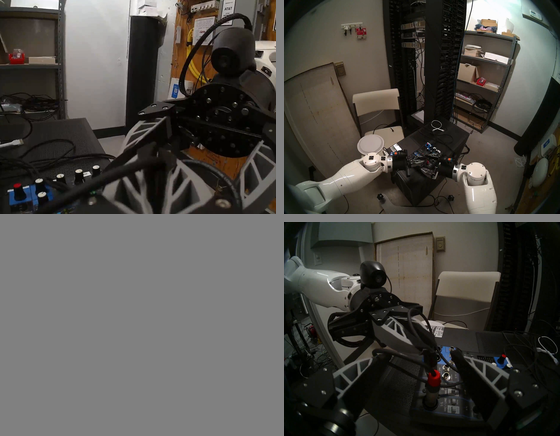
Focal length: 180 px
In the real scene, the spot at (57, 98) and the spot at (78, 28) are separated by 0.6 m, point to point.
Looking at the spot at (57, 98) and the spot at (271, 206), the one further back is the spot at (57, 98).
The spot at (271, 206) lies at a distance from the spot at (4, 25) of about 2.2 m.
